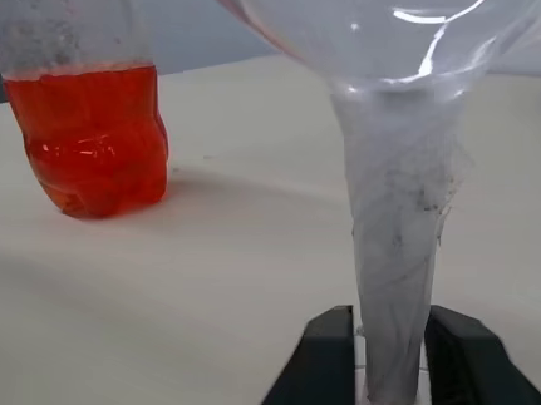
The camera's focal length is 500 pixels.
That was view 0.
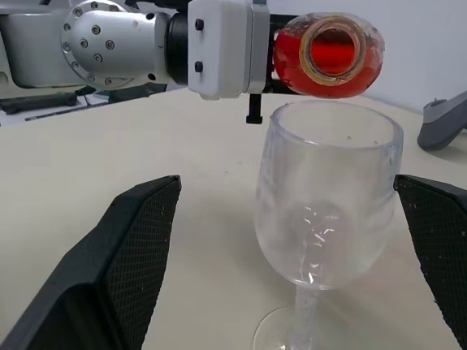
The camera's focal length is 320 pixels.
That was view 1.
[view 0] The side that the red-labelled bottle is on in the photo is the left.
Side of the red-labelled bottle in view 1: right.
